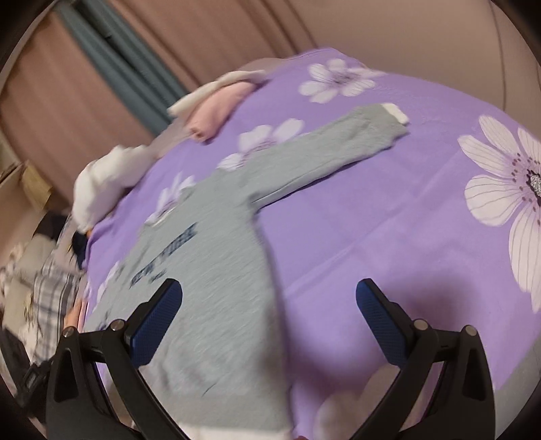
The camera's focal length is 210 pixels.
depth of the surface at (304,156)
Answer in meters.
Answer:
0.310
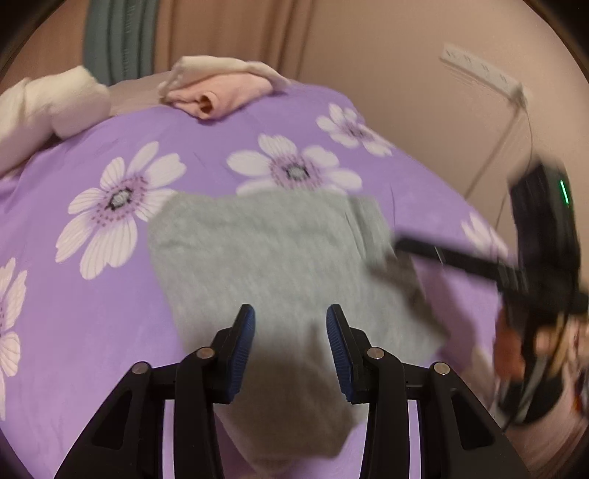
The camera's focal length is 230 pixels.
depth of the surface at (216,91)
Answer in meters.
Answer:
0.347
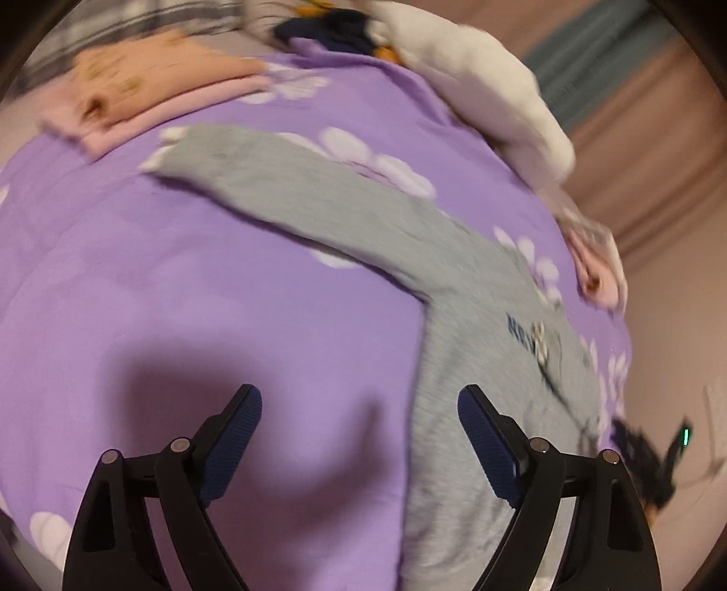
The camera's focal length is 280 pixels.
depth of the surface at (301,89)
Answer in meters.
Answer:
0.307
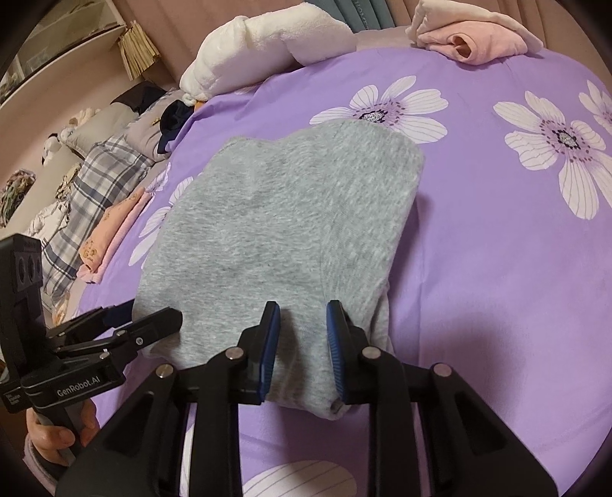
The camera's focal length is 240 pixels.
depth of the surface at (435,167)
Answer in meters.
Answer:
0.180
